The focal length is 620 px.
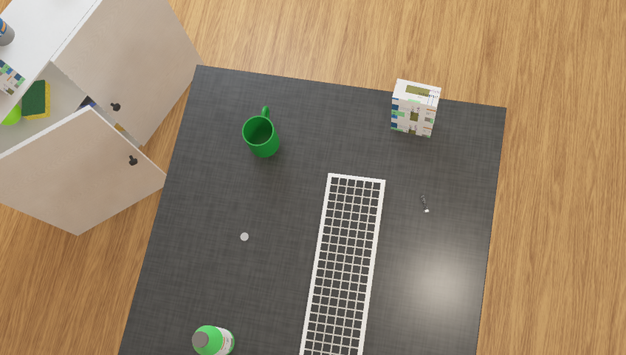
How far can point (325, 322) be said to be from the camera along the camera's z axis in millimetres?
1321

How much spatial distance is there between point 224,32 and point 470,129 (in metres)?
1.314

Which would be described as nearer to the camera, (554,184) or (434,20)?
(554,184)

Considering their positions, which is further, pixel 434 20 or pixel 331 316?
pixel 434 20

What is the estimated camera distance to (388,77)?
2310mm

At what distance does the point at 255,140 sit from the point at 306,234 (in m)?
0.257

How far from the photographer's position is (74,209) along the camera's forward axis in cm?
206.6

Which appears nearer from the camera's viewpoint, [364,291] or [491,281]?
[364,291]

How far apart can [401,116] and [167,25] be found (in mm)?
1037

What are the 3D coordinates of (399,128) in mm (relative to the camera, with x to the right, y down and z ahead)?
(198, -112, 1425)

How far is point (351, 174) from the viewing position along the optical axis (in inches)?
56.04

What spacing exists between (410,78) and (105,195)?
3.784 feet

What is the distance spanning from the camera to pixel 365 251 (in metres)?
1.352

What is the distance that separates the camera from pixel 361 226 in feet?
4.491

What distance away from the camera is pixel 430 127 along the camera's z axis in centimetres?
136.8

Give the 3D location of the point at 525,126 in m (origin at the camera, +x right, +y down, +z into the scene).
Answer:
(0.748, -0.181, 2.202)

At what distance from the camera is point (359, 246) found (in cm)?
135.7

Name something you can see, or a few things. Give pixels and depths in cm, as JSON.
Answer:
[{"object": "box", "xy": [414, 107], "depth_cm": 129.2}, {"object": "bottle", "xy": [212, 341], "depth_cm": 120.9}, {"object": "keyboard", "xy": [343, 266], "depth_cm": 135.1}, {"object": "mug", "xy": [260, 134], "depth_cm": 147.0}]
